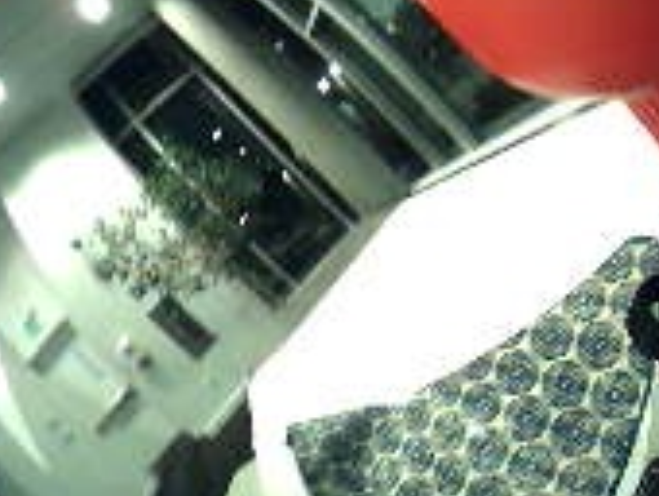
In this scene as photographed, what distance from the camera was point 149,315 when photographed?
2723mm

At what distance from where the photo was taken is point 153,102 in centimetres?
307.8

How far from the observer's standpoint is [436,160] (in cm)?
243.8

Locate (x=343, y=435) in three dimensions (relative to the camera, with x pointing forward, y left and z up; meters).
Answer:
(0.313, -0.010, -0.214)

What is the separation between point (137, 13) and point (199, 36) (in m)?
1.289

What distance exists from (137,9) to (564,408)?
442.6 cm

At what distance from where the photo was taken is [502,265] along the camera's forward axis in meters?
0.377

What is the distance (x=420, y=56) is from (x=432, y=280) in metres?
2.162

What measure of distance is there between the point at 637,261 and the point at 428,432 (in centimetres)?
24.4

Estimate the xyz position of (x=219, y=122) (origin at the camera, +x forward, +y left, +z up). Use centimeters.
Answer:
(333.2, 136.2, 147.2)

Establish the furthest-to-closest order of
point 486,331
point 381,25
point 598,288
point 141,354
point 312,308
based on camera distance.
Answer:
point 141,354, point 381,25, point 312,308, point 486,331, point 598,288

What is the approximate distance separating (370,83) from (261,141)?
1612mm

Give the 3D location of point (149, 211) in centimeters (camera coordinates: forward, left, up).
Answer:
(199.2, 129.7, 23.0)

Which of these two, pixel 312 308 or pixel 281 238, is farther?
pixel 281 238

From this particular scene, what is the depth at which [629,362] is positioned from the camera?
0.147m

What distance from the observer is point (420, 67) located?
1.982 metres

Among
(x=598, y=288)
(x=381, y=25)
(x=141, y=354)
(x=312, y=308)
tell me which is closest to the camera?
(x=598, y=288)

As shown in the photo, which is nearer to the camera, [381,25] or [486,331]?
[486,331]

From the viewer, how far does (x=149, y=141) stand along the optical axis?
310.0 cm

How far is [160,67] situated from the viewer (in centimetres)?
311.5

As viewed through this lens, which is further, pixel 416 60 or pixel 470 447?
pixel 416 60

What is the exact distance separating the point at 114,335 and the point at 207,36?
2998mm

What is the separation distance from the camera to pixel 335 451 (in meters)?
0.296
